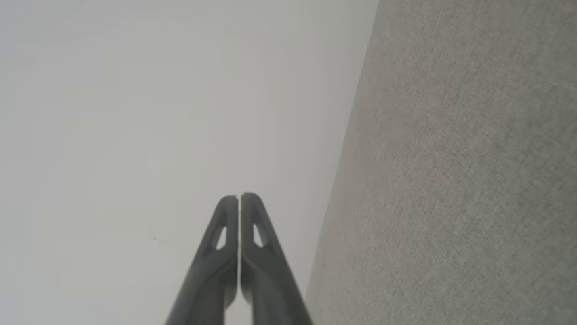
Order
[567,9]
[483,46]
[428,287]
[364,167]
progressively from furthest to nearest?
[364,167] > [428,287] > [483,46] > [567,9]

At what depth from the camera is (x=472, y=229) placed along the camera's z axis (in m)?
0.212

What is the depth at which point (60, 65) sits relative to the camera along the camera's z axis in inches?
17.51

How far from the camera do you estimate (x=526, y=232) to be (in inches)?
6.96

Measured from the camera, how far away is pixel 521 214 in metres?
0.179

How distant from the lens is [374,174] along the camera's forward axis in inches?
13.76

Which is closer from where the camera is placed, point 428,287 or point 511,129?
point 511,129

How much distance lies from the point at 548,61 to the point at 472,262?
114 millimetres

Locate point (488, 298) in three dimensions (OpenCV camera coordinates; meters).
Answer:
(0.107, 0.073, 0.201)

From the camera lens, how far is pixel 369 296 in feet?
1.160

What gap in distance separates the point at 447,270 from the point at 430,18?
0.175 metres

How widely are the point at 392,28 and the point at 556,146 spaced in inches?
8.03

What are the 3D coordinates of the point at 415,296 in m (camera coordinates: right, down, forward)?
(0.093, 0.099, 0.270)

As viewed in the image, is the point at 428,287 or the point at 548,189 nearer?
the point at 548,189

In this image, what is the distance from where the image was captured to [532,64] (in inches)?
6.71

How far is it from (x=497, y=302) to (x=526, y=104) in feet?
0.338

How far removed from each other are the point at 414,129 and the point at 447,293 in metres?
0.118

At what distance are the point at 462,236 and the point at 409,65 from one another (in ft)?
0.466

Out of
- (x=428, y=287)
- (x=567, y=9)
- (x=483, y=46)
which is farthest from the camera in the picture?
(x=428, y=287)

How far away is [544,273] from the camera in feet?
0.552

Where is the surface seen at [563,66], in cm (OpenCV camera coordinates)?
(11.6, -4.1, 15.5)

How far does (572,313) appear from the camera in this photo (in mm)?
155
